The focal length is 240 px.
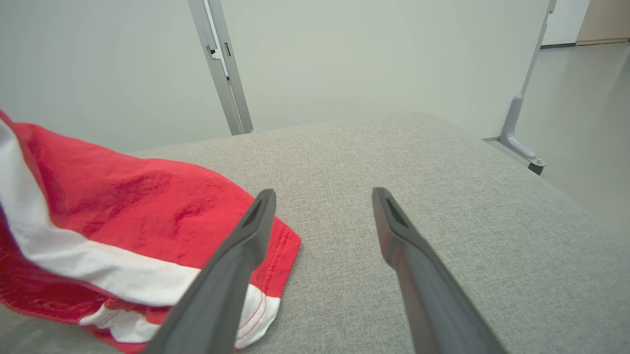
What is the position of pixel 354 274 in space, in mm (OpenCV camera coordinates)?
(34, 82, 201)

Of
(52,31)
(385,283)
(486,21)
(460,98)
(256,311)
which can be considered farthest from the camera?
(460,98)

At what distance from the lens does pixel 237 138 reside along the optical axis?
453 millimetres

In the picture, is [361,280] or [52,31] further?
[52,31]

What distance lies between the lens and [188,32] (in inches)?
24.76

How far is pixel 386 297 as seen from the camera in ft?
0.608

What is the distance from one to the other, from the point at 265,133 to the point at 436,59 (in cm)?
62.6

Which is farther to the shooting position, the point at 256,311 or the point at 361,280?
the point at 361,280

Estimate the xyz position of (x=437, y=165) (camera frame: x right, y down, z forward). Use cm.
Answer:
(16.2, -1.5, 31.5)

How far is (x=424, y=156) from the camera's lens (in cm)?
33.5

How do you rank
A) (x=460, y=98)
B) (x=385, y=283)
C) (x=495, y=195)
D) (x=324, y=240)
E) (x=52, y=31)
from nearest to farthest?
(x=385, y=283), (x=324, y=240), (x=495, y=195), (x=52, y=31), (x=460, y=98)

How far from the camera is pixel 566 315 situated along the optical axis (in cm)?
16.4

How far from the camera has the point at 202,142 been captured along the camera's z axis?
18.07 inches

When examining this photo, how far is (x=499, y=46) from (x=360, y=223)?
0.874m

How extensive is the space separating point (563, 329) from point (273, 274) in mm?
213

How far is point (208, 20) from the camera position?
0.623 meters

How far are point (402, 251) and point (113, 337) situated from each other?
0.712ft

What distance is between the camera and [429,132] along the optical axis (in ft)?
1.328

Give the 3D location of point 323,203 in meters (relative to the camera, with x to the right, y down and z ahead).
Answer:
(0.010, 0.030, 0.268)

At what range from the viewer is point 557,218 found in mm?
234

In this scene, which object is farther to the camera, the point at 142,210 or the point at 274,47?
the point at 274,47

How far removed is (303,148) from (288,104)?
1.477 feet

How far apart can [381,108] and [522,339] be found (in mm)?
754
